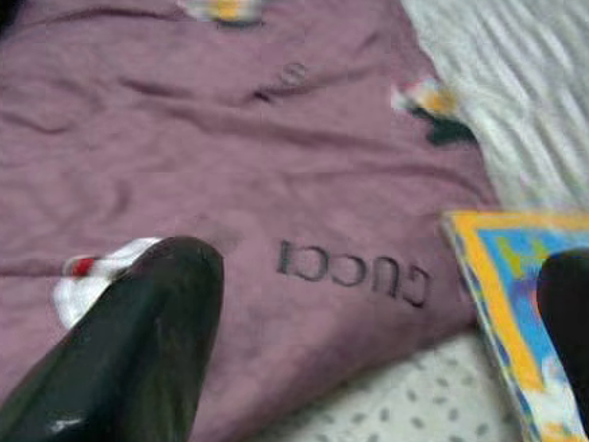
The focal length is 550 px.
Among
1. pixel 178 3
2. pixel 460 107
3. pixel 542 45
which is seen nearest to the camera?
pixel 460 107

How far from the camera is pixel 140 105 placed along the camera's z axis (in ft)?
1.77

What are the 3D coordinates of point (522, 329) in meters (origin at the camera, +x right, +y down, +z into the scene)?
(0.140, 0.067, 0.322)

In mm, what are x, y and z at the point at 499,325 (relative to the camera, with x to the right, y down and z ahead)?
(126, 65, 323)

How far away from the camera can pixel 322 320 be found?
29.4cm

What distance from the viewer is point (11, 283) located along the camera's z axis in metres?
0.37

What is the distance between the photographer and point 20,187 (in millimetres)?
453

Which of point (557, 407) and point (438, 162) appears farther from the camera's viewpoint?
point (438, 162)

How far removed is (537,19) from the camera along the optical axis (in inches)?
26.69

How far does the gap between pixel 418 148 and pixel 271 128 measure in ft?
0.43

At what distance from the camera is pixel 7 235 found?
0.41m

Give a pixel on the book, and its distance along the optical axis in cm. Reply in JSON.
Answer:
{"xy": [519, 307], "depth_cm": 33.4}

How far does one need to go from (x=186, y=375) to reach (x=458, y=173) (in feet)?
1.26

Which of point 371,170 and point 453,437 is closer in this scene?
point 453,437

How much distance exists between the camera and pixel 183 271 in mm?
85

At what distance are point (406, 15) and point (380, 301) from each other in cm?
50.1

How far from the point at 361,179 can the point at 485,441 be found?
0.22m

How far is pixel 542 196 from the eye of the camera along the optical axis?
446mm
